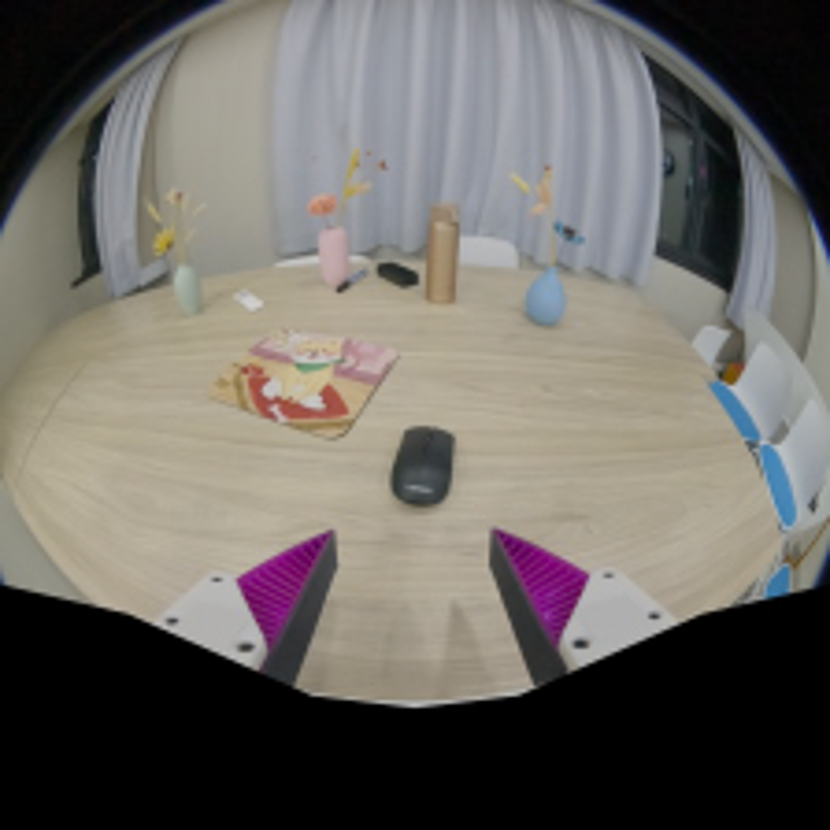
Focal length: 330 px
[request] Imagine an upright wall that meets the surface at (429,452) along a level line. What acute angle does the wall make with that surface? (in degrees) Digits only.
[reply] 81
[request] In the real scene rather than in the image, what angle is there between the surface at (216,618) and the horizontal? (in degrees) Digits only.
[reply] 40
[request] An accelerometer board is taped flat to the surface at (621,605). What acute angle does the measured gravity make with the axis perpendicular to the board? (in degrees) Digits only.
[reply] 42
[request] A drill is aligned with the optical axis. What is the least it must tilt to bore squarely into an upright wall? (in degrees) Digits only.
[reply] 44
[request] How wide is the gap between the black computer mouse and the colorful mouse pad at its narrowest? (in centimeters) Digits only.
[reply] 7.7
